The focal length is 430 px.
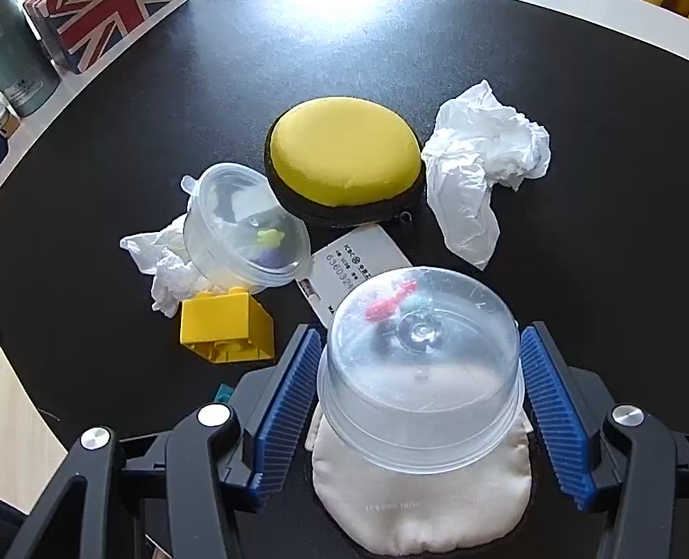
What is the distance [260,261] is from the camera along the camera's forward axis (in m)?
0.17

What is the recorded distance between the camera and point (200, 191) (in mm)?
162

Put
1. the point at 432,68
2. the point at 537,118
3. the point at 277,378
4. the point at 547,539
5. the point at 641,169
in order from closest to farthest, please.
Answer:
the point at 277,378 → the point at 547,539 → the point at 641,169 → the point at 537,118 → the point at 432,68

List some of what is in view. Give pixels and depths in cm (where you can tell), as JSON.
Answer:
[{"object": "clear plastic cup", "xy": [419, 375]}, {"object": "yellow round case", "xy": [346, 161], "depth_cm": 18.0}, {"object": "beige pouch", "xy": [419, 507], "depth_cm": 13.5}]

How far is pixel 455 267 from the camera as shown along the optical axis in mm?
189

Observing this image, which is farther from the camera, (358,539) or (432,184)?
(432,184)

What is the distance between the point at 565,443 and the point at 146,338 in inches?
7.63

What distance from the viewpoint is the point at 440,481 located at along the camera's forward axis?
13.8cm

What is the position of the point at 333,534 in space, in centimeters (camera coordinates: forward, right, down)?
(15.0, -0.9, 10.3)

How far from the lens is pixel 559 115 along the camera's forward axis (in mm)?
218

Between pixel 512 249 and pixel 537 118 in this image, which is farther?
pixel 537 118

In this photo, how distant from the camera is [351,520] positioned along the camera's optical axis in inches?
5.35

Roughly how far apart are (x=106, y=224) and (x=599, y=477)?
0.28 m

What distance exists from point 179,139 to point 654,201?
296 millimetres

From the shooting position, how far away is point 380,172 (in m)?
0.18

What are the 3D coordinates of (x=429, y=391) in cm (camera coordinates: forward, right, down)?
(10.0, 2.0, 2.8)

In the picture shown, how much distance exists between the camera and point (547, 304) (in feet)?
0.57

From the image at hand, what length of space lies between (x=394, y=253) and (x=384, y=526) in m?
0.12
